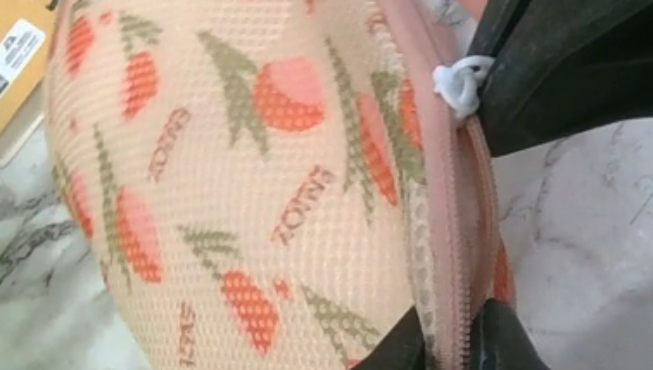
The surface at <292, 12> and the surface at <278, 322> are 7.9 cm apart.
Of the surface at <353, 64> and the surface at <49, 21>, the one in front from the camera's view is the surface at <353, 64>.
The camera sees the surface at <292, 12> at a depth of 20.1 cm.
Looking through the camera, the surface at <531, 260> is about 27.4 cm away.
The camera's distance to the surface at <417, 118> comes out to 13.1 cm.
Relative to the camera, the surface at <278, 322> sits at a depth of 18.4 cm.
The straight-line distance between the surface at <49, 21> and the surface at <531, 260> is 24.5 cm.
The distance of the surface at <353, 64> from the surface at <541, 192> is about 12.9 cm.
